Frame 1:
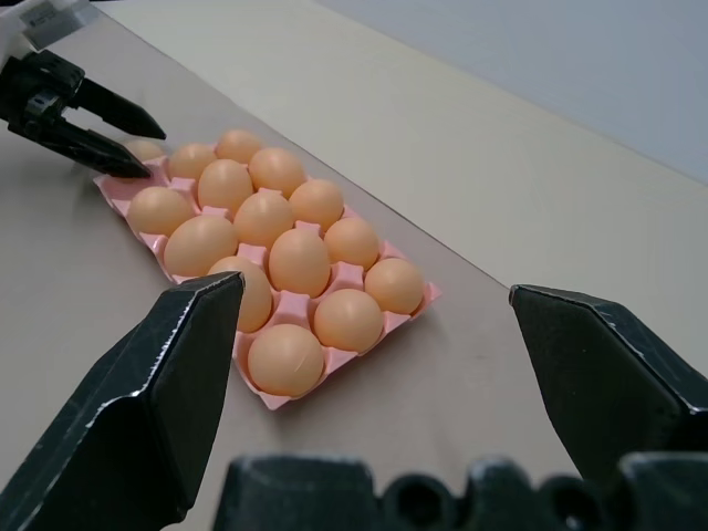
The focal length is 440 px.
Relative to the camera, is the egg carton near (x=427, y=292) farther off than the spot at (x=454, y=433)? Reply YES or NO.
YES
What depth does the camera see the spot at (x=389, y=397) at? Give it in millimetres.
257 millimetres
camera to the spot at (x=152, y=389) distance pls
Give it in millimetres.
57 millimetres
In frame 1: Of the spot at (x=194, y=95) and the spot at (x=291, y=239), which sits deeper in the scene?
The spot at (x=194, y=95)
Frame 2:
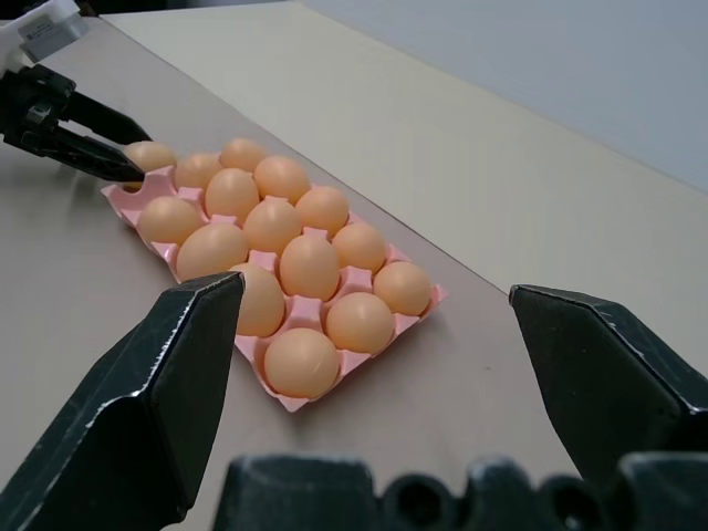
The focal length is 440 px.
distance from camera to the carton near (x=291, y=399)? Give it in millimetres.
222 millimetres
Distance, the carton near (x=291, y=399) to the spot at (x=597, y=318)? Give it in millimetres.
177 millimetres
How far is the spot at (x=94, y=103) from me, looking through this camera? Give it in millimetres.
365 millimetres
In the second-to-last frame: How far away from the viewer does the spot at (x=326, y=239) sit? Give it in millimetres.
298 millimetres
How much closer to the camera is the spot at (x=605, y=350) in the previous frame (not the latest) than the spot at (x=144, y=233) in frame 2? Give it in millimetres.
223 millimetres
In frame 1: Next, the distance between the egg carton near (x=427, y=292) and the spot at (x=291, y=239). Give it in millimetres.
95 millimetres
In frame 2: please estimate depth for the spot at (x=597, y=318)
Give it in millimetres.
71 millimetres
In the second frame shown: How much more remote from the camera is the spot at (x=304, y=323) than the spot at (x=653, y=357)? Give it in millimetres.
192 millimetres
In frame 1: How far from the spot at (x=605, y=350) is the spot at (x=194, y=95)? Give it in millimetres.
532 millimetres
